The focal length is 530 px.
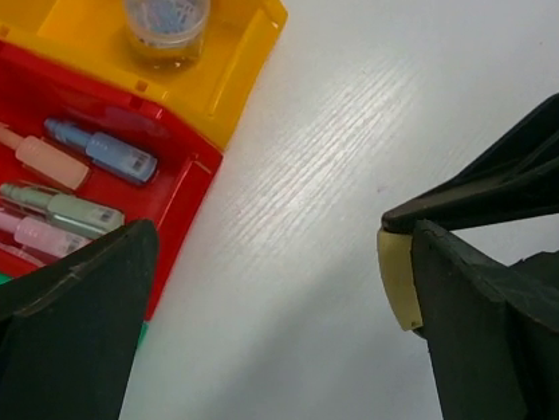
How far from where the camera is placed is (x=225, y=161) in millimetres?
387

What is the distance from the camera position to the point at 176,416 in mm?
356

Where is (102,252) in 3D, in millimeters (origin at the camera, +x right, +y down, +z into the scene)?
(-39, 9, 118)

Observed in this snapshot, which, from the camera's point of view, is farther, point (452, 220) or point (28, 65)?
point (28, 65)

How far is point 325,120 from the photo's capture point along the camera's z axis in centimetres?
40.1

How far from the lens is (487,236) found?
0.40 metres

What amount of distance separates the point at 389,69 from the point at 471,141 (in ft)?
0.29

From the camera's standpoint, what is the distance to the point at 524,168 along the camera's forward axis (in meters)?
0.14

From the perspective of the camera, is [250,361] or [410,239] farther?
[250,361]

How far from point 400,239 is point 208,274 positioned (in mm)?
237

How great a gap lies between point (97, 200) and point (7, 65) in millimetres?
104

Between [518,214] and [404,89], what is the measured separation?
296 mm

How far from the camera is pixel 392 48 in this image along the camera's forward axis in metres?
0.42

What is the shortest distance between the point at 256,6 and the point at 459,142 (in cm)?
18.9

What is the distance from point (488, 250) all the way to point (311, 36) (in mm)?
217

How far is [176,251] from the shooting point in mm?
345

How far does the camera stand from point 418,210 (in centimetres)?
15.0

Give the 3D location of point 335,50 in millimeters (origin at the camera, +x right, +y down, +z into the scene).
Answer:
(45, -128, 411)

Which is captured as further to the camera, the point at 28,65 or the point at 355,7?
the point at 355,7

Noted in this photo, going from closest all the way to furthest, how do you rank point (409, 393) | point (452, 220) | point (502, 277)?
point (502, 277)
point (452, 220)
point (409, 393)

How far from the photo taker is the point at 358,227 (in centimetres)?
38.9

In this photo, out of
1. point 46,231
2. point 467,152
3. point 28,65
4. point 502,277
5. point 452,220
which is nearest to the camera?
point 502,277

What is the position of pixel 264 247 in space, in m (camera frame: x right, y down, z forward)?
(-0.010, 0.026, 0.380)
